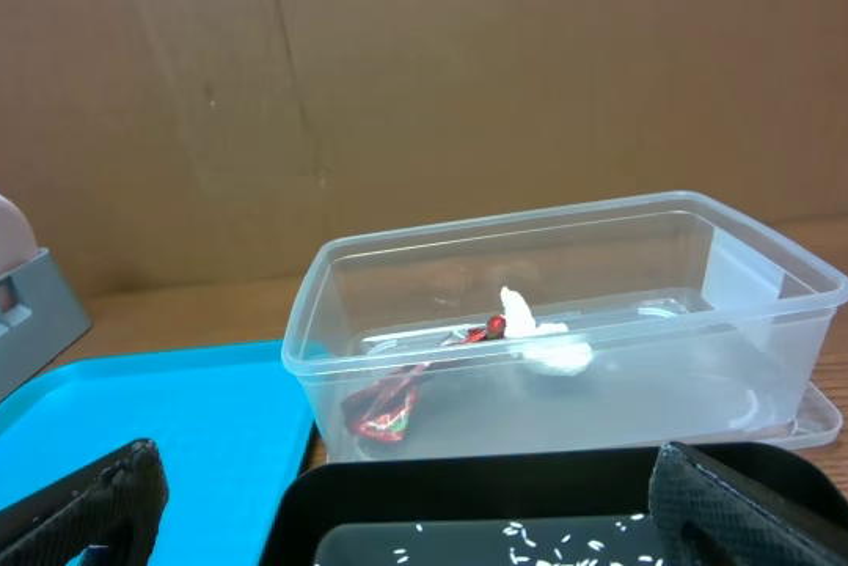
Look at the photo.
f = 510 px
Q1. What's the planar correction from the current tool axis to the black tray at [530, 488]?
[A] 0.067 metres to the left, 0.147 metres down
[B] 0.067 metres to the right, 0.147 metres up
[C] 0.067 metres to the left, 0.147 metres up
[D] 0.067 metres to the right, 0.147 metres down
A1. D

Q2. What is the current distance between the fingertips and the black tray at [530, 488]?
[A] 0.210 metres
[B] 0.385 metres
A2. A

